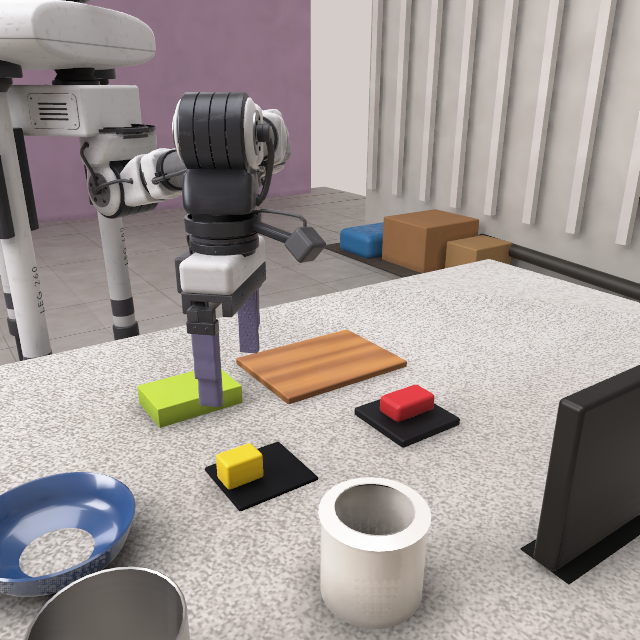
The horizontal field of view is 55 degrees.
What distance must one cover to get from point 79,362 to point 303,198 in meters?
5.861

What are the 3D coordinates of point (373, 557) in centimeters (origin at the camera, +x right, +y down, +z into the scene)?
(4.1, 18.4, 47.1)

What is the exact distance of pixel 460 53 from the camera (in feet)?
13.556

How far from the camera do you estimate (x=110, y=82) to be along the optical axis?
5.427 metres

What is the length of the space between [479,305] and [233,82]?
550.5 centimetres

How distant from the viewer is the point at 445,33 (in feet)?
13.792

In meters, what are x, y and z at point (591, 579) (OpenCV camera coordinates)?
(0.245, 0.234, 0.549)

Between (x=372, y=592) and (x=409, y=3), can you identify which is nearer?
(x=372, y=592)

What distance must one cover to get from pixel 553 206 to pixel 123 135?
129.29 inches

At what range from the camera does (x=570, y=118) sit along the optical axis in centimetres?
356.5

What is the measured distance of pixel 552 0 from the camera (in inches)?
135.27

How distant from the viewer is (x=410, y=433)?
757 mm

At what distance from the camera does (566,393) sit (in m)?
0.878

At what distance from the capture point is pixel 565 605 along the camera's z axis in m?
0.521

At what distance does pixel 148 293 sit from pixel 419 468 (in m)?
3.176

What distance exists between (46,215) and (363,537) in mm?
5682

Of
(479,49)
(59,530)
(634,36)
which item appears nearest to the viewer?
(59,530)

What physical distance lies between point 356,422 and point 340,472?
113mm

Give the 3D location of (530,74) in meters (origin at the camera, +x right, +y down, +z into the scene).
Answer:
(1.288, -1.502, 3.724)

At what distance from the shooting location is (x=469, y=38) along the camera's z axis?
396.0cm

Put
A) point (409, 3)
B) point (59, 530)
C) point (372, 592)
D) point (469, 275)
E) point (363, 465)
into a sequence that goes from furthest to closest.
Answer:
point (409, 3), point (469, 275), point (363, 465), point (59, 530), point (372, 592)

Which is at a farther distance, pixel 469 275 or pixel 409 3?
pixel 409 3

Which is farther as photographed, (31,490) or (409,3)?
(409,3)
